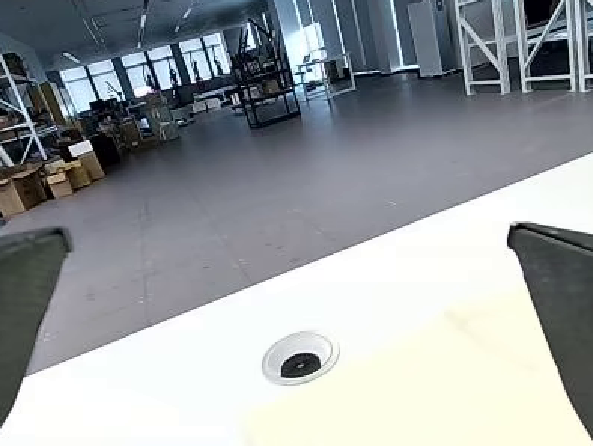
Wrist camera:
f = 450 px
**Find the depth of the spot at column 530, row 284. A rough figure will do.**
9 centimeters or so.

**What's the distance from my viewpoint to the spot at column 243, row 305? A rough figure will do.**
The camera is 45 centimeters from the spot at column 243, row 305.

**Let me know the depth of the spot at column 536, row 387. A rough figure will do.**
I'd say 27 centimeters.

